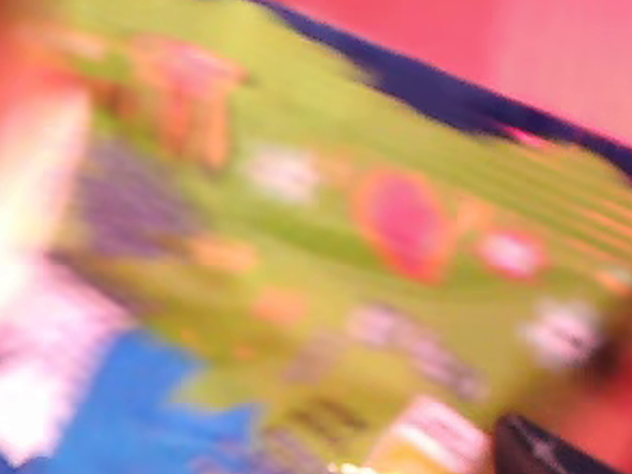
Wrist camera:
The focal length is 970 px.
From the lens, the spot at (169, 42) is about 0.155 m away.
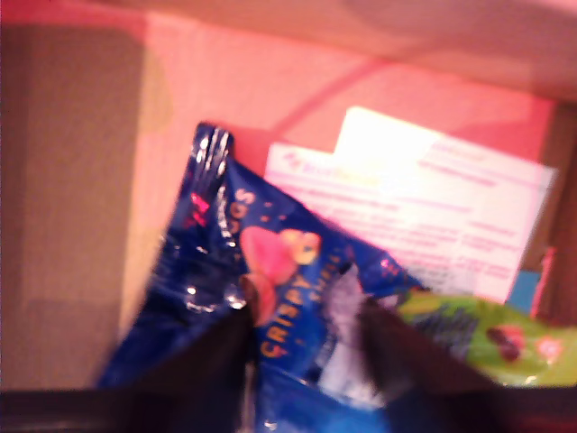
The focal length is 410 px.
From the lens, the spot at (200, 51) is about 0.120 m away.
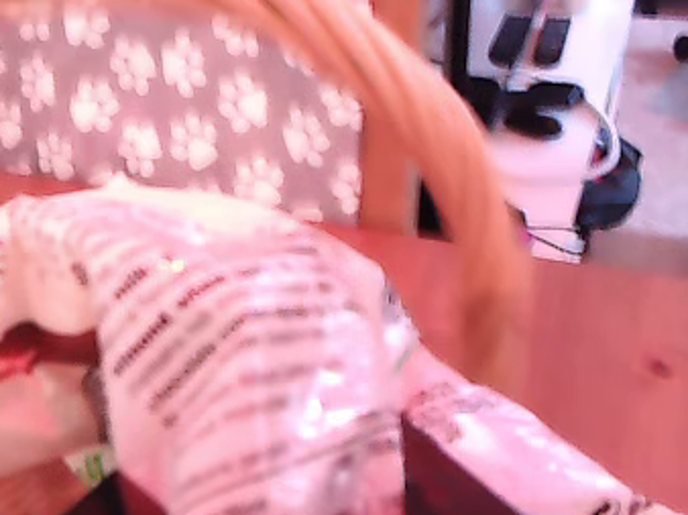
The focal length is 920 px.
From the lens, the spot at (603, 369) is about 0.430 m away.
